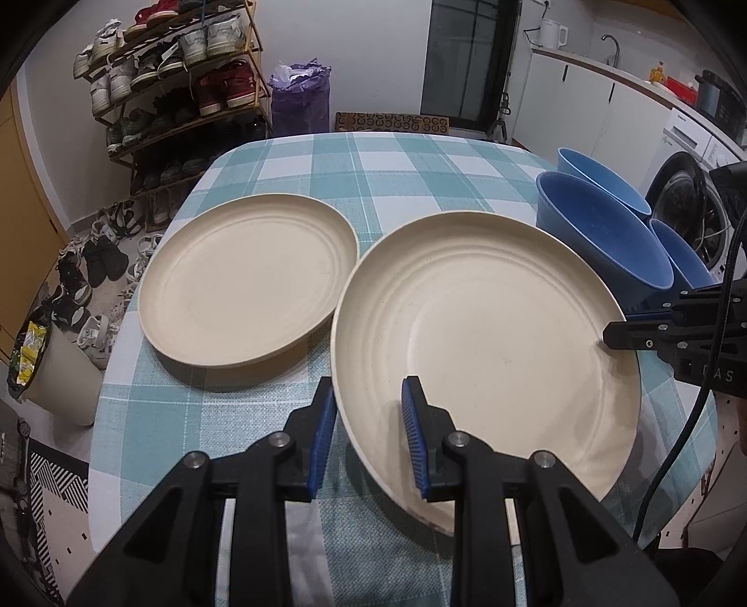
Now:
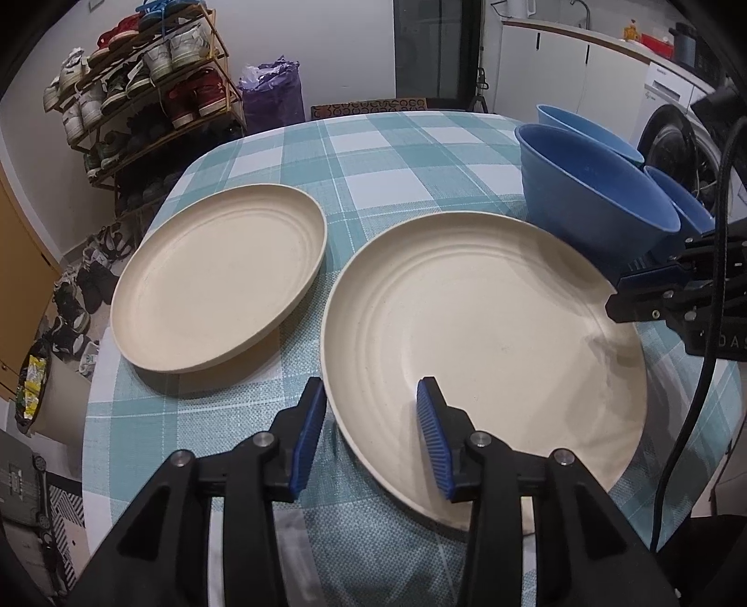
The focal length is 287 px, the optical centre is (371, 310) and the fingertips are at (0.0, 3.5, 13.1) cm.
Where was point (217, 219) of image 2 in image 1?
[248, 222]
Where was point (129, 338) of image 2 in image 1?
[155, 326]
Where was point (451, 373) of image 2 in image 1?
[454, 378]
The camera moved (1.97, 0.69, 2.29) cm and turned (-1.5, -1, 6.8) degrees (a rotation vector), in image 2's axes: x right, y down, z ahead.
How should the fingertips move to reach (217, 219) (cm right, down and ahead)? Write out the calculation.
In image 1: (248, 222)
Lens distortion: too large to triangulate
Estimated depth ≈ 24.7 cm
Right of the camera ≈ -15.4 cm
Down from the camera ≈ -9.1 cm
Offset = (right, down, depth) - fingertips = (-15.4, -9.1, 24.7) - (0.0, 3.5, 13.1) = (-15.4, -12.6, 11.6) cm
Would closing now pinch that exact spot? no
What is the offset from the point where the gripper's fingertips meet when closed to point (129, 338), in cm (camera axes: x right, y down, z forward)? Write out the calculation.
In image 1: (155, 326)
Lens distortion: too large to triangulate
Estimated depth ≈ 16.0 cm
Right of the camera ≈ -18.4 cm
Down from the camera ≈ 2.1 cm
Offset = (right, down, depth) - fingertips = (-18.4, 2.1, 16.0) - (0.0, 3.5, 13.1) = (-18.4, -1.4, 2.9) cm
Would closing now pinch that exact spot? no
